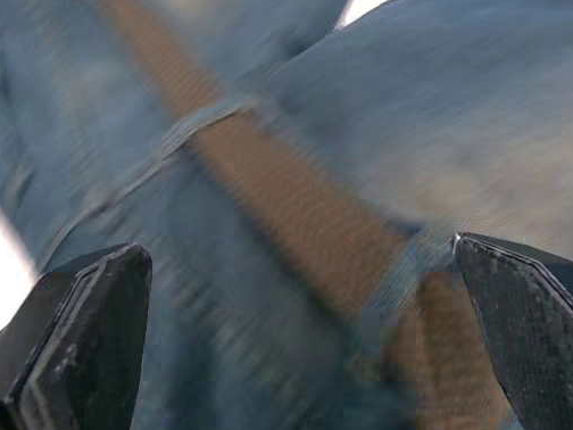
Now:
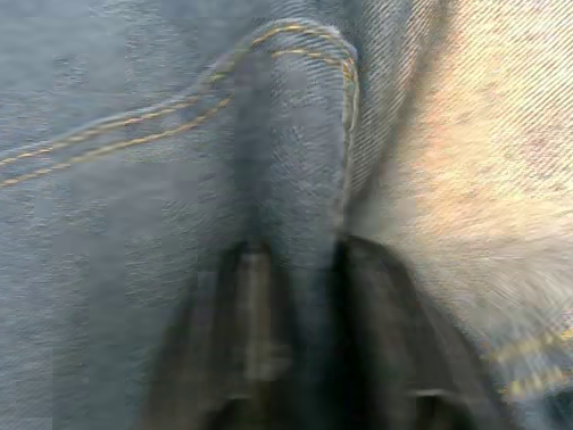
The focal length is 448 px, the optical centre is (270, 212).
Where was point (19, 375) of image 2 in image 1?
out of view
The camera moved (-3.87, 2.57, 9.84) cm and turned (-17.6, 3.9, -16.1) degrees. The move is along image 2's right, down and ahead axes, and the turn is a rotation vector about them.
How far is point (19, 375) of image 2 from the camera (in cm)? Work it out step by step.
In image 1: out of view, so can't triangulate
Depth ~ 9.1 cm
